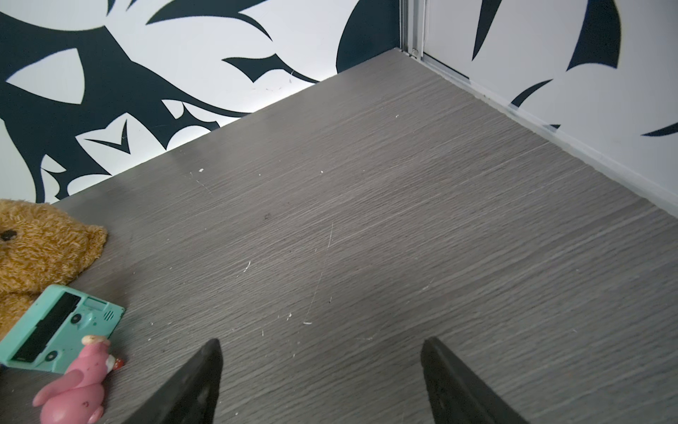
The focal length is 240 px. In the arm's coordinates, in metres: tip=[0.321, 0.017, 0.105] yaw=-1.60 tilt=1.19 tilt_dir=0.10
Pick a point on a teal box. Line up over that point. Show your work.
Teal box: at (60, 327)
Spot straight below the gripper: (364, 382)
Error right in the image: about -0.259 m
Error up in the image: about 0.044 m
Image right, in the arm's axes = (cos(yaw), sin(yaw)) = (cos(-1.60), sin(-1.60)) = (-0.029, -1.000)
Image up, in the arm's axes = (-sin(yaw), cos(yaw)) = (1.000, -0.029)
Move = error right * image right + error up * image up = -0.259 * (-0.029, -1.000) + 0.044 * (1.000, -0.029) = (0.052, 0.258) m
New position = tip + move = (0.321, 0.017) + (0.052, 0.258) = (0.373, 0.275) m
Length of the move = sqrt(0.052^2 + 0.258^2) = 0.263 m
Lined up to begin with (within 0.02 m)? 0.263 >= 0.02, so no
